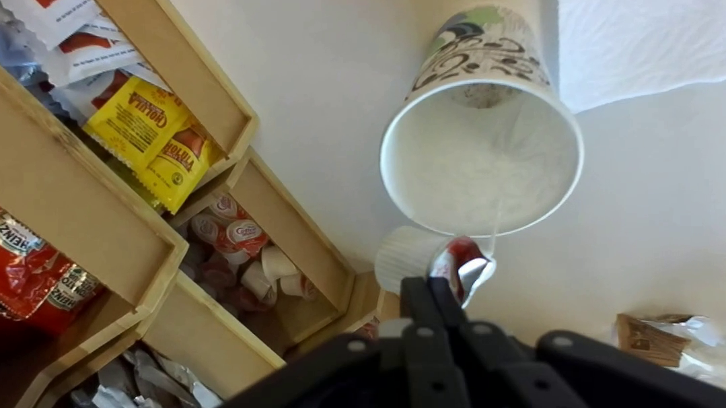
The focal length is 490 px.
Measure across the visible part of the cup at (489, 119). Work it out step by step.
Real size ≈ 8.2 cm
Endpoints: (380, 173), (553, 89)
Size in the image = √((553 - 380)² + (173 - 89)²) = 192 px
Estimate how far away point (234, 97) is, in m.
0.361
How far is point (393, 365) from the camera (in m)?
0.122
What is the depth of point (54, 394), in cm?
28.8
